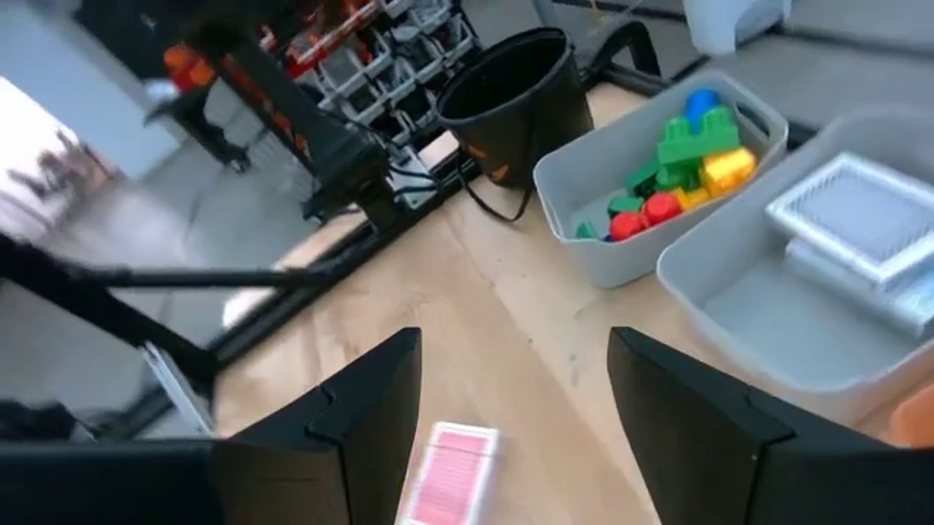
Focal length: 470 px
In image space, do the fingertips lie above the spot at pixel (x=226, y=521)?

yes

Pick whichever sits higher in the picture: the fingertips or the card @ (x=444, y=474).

the fingertips

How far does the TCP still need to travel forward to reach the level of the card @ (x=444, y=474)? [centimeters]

approx. 20.9 cm

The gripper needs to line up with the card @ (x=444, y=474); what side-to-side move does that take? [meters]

0.031 m left

